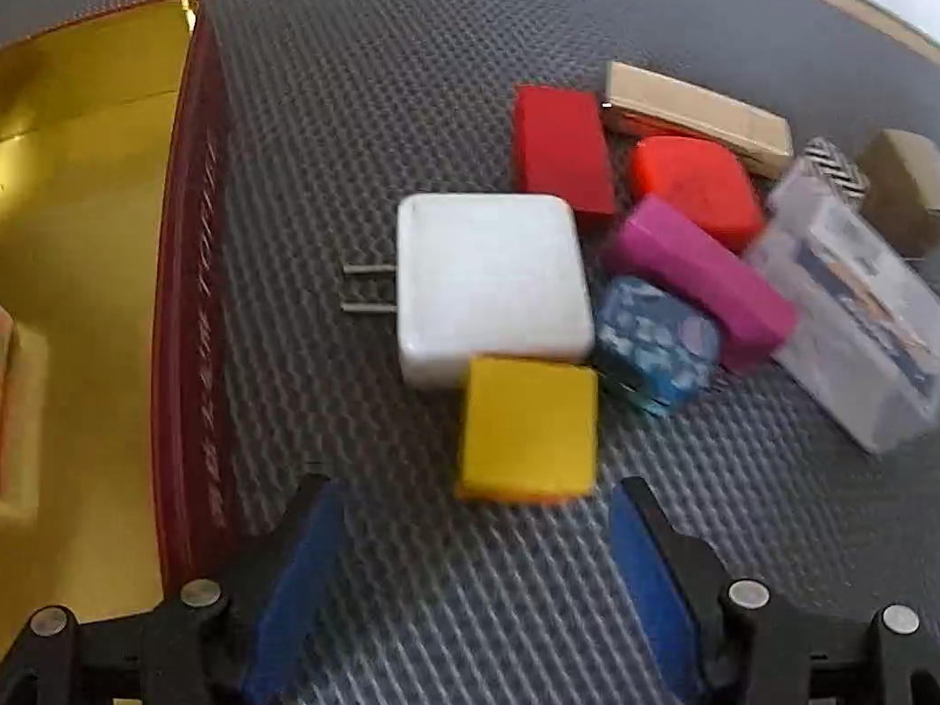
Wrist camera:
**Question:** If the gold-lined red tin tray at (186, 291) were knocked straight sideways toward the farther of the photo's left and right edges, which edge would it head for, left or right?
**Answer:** right

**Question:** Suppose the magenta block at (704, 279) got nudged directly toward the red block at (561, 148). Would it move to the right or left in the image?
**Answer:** left

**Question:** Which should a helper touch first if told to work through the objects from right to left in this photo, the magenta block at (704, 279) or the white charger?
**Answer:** the magenta block

